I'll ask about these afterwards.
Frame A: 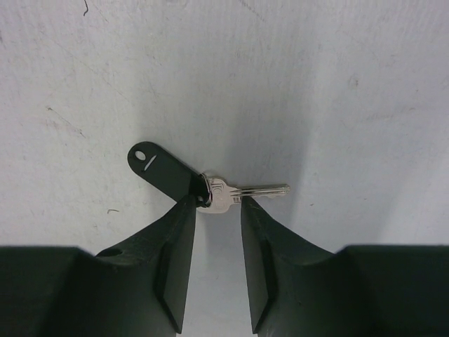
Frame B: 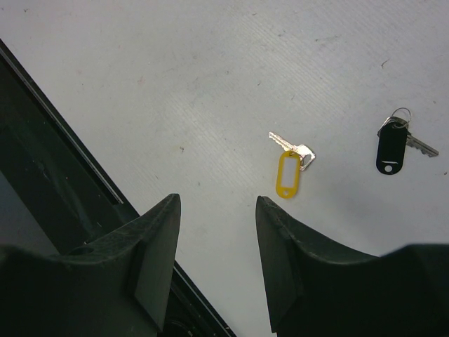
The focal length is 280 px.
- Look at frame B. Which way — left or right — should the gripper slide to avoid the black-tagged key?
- Left
